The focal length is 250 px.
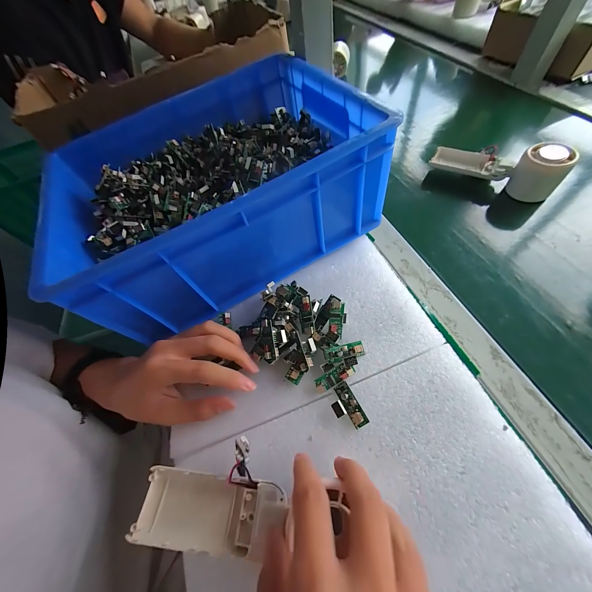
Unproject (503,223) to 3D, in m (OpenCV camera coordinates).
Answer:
(0.325, -0.114, 0.394)

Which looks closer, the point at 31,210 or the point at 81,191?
the point at 81,191

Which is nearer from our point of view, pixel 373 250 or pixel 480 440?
pixel 480 440

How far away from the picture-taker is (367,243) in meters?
0.31

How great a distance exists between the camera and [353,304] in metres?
0.28

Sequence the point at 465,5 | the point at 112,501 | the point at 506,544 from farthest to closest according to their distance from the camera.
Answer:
the point at 465,5 > the point at 112,501 > the point at 506,544

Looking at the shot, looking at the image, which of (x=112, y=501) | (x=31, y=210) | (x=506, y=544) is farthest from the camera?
(x=31, y=210)

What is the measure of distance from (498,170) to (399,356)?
325 mm

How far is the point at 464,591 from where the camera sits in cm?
16.1

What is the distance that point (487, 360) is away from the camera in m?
0.26

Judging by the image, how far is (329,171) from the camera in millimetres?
220

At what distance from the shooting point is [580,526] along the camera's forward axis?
170mm

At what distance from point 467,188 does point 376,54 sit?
2.16 metres

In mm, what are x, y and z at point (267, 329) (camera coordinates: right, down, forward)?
(-28, 33, 245)

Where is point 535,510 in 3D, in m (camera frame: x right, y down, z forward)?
(0.168, 0.151, 0.176)

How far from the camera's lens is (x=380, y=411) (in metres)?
0.22

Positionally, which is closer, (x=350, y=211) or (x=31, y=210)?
(x=350, y=211)

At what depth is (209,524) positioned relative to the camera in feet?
0.58

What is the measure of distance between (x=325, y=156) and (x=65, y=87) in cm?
60.3

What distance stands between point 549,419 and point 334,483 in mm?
215

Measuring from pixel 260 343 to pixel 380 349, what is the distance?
11.9 centimetres

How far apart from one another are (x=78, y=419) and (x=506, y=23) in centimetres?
101.3

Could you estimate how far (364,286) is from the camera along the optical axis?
11.21 inches
